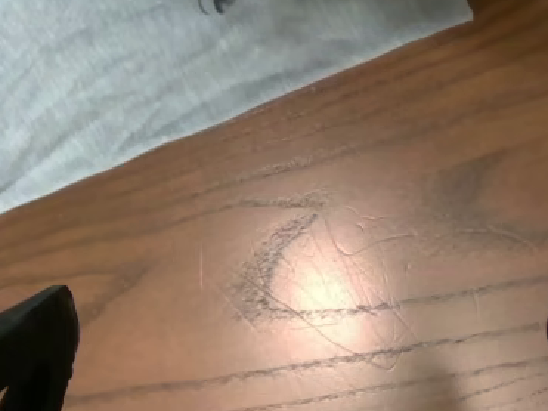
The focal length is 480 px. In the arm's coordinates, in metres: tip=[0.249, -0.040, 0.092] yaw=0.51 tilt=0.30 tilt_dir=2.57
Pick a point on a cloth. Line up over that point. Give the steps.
Cloth: at (79, 17)
Where the gripper would land: (347, 191)
Error right in the picture ~ -0.114 m
Error up in the picture ~ 0.071 m
Picture right, in the arm's axes = (cos(yaw), sin(yaw)) = (cos(0.51), sin(0.51)) = (0.873, 0.488)
Picture up, in the arm's axes = (-sin(yaw), cos(yaw)) = (-0.488, 0.873)
Move = error right * picture right + error up * picture up = -0.114 * (0.873, 0.488) + 0.071 * (-0.488, 0.873) = (-0.134, 0.006) m
Goal = tip + move = (0.249, -0.040) + (-0.134, 0.006) = (0.115, -0.034) m
Length of the move = sqrt((-0.134)**2 + 0.006**2) = 0.134 m
Lined up to begin with (within 0.02 m)? 0.134 >= 0.02, so no
